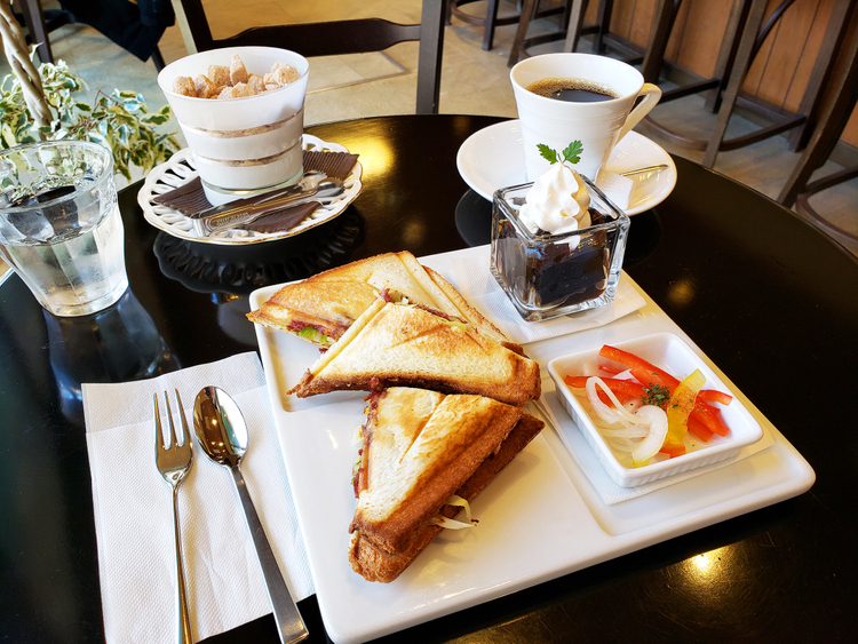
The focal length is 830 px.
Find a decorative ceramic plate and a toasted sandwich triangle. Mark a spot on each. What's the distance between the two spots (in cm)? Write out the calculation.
Decorative ceramic plate: pixel (233, 237), depth ~ 49.8 cm
Toasted sandwich triangle: pixel (420, 357), depth ~ 40.3 cm
Difference across the image ~ 13.1 cm
Depth difference = 49.8 - 40.3 = 9.5 cm
Straight-line distance = sqrt(difference across the image**2 + depth difference**2) = sqrt(13.1**2 + 9.5**2) = 16.2 cm
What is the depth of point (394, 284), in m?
0.46
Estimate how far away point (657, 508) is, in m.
0.36
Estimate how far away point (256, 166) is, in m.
0.51
